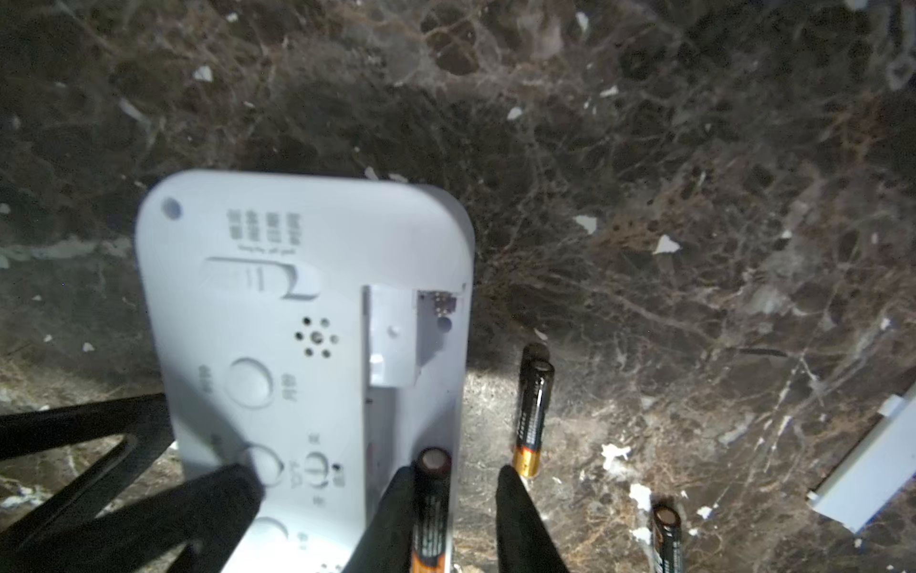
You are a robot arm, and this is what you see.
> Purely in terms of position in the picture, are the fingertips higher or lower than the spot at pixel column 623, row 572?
In the picture, the fingertips appear higher than the spot at pixel column 623, row 572.
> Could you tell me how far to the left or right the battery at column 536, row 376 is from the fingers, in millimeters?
It's 29 mm to the right.
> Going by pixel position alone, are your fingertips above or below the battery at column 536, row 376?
The fingertips appear below the battery at column 536, row 376 in the 2D image.
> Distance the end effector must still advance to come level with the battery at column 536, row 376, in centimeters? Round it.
I'd say 3 cm.
